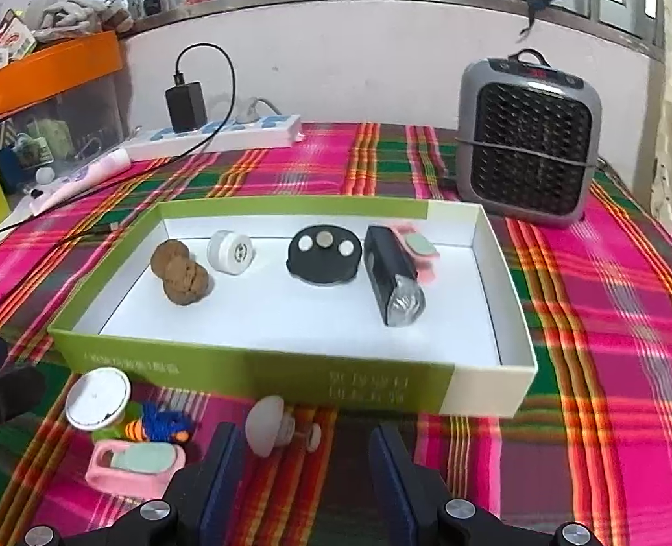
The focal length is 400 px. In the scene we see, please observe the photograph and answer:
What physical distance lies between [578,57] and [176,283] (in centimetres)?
64.9

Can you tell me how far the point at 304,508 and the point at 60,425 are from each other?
14.0 centimetres

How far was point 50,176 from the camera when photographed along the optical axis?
504 millimetres

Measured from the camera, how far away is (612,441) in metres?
0.150

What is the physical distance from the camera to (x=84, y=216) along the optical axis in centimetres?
36.8

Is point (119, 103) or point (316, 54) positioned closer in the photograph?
point (316, 54)

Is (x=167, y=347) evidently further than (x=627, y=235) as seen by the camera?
No

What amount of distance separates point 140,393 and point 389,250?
15.8 cm

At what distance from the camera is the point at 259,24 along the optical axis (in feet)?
1.768

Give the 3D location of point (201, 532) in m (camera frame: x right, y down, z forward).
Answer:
(-0.026, 0.051, 0.064)

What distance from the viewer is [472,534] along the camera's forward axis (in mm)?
64

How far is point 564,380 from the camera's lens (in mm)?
182

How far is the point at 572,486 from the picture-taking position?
0.443 ft

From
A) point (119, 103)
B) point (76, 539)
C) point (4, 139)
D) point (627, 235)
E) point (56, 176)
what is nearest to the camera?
point (76, 539)

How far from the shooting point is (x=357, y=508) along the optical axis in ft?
0.446

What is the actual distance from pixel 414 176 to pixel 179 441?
32.9cm

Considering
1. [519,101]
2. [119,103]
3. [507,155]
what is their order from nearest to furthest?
[519,101], [507,155], [119,103]

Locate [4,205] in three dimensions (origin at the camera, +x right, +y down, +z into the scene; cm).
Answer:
(-46.2, -11.9, 41.8)

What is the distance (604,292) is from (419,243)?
5.78 inches

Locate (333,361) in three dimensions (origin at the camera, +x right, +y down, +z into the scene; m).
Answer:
(-0.001, 0.035, 0.155)

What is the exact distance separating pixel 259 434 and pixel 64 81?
585 mm

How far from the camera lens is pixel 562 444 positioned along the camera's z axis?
15.3cm

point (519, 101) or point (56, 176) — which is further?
point (56, 176)
